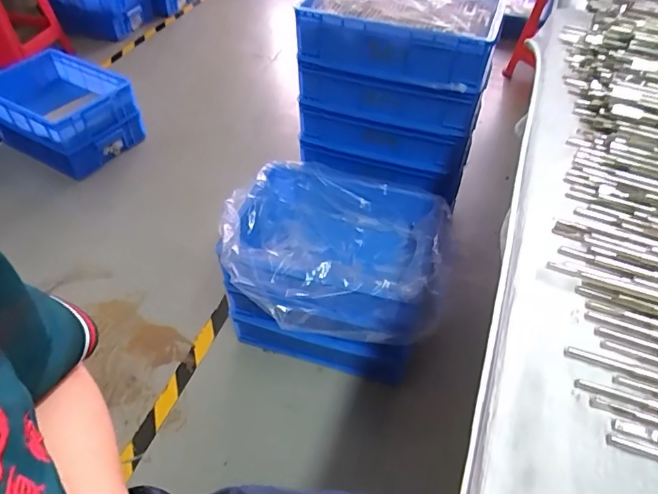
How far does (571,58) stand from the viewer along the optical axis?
538 millimetres

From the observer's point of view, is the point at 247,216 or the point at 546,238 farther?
the point at 247,216

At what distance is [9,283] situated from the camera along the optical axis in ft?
0.830

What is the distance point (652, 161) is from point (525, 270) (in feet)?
0.485

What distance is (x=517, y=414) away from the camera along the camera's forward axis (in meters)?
0.280

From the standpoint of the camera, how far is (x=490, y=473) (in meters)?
0.260

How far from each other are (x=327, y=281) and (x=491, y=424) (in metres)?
0.617

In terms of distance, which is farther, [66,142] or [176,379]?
[66,142]

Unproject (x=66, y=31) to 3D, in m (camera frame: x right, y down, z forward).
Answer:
(-1.146, -0.941, 2.193)

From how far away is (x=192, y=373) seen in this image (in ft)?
3.629

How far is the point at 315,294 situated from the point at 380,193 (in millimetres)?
349

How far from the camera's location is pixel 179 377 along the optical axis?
1101mm

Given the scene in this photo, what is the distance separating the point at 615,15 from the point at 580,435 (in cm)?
44.0

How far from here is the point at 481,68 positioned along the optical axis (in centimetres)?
88.7

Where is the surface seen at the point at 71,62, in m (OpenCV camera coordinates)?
(-0.847, -0.609, 1.651)

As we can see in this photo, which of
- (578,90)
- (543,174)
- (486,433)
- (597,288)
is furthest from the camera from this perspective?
(578,90)

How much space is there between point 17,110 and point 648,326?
1.656m

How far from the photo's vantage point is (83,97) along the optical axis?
1.677 m

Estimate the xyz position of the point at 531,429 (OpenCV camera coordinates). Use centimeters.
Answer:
(11.3, 10.2, 27.5)

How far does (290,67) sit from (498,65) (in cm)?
81.6

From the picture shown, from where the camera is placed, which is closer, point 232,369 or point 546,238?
point 546,238

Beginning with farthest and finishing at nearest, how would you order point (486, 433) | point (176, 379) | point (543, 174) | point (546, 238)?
point (176, 379) > point (543, 174) > point (546, 238) > point (486, 433)

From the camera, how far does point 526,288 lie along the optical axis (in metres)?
0.336
